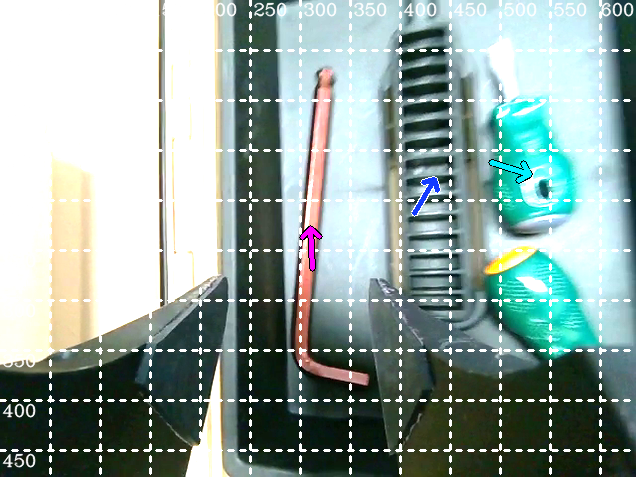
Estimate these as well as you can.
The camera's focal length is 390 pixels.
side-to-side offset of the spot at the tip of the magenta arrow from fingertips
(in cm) Right 0.5 centimetres.
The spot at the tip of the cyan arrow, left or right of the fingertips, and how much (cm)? Right 10.0 centimetres.
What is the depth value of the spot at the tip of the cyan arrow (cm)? Around 16.8 centimetres.
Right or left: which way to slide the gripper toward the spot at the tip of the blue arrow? Right.
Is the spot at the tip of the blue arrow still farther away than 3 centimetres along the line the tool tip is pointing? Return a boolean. True
